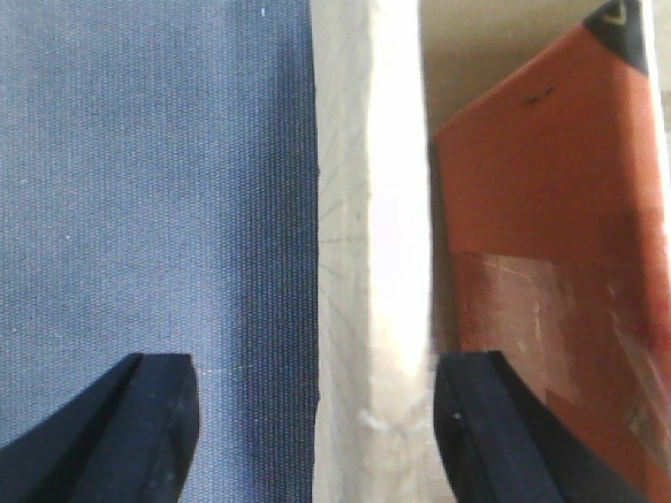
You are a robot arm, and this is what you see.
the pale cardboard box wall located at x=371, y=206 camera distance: 8.7 cm.
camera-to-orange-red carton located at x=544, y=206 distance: 14.9 cm.
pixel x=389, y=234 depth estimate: 8.6 cm.
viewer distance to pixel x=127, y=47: 25.6 cm.
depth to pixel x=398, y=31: 8.4 cm.
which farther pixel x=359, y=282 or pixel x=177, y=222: Pixel x=177, y=222.
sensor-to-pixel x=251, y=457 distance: 25.6 cm.
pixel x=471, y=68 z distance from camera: 25.0 cm.
